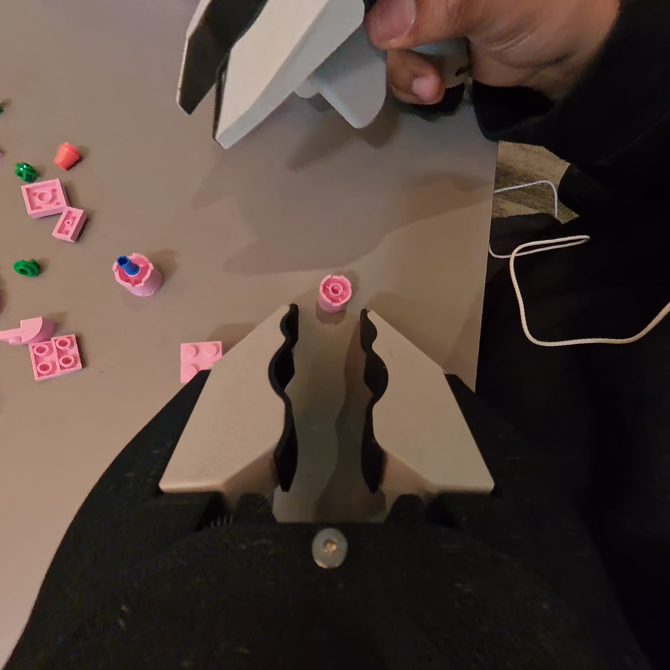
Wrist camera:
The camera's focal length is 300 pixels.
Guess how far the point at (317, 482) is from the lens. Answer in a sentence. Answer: From the look of it, the point at (317, 482) is 5.4 inches from the camera.
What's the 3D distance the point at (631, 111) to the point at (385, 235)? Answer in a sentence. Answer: Measured point to point, the point at (631, 111) and the point at (385, 235) are 5.5 inches apart.
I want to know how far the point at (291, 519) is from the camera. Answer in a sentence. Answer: Seen from the camera, the point at (291, 519) lies at a depth of 5.1 inches.
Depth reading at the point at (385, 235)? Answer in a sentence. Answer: The point at (385, 235) lies at roughly 6.9 inches from the camera.
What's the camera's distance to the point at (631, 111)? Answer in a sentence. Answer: From where the picture was taken, the point at (631, 111) is about 6.3 inches away.
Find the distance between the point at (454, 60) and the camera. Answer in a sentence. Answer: The point at (454, 60) sits 6.5 inches from the camera.
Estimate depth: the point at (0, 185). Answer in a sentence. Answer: The scene depth at the point at (0, 185) is 5.8 inches.
